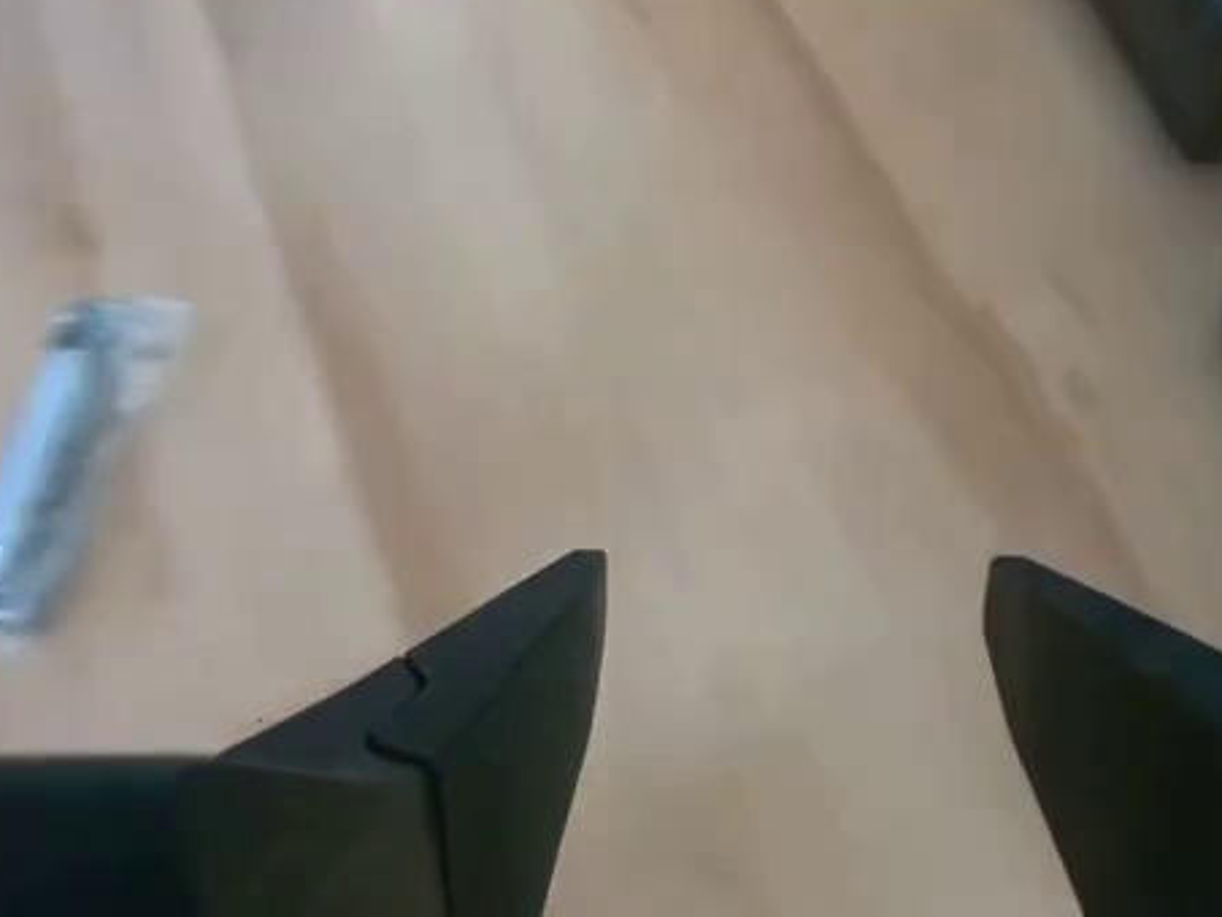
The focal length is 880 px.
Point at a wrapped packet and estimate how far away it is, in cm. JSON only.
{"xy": [47, 455], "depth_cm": 20.1}
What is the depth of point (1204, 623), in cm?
16.5
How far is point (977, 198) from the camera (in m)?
0.196
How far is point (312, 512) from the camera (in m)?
0.194
